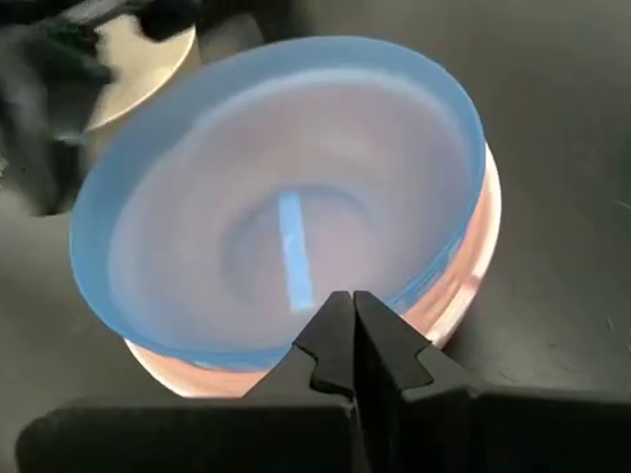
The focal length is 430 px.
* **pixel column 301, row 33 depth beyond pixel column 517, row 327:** 23.4cm
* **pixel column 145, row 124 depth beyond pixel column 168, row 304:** 3.4cm
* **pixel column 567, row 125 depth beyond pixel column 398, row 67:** 8.8cm
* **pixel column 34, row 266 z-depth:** 36.9cm
